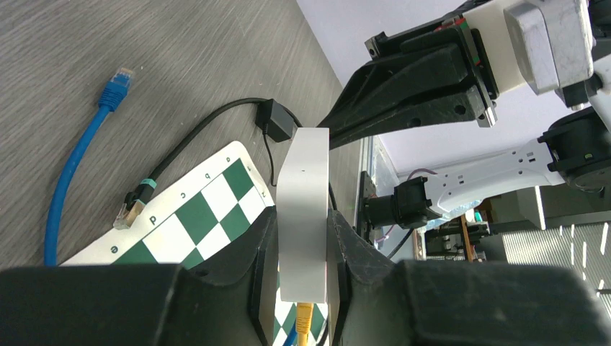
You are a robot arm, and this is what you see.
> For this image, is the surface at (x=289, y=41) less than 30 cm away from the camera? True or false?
false
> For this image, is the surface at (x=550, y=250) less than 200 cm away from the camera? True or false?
false
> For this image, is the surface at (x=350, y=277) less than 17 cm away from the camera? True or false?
true
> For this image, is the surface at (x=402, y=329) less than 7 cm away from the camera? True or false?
true
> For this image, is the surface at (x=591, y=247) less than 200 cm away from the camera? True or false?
false
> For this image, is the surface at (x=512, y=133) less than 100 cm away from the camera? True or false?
true
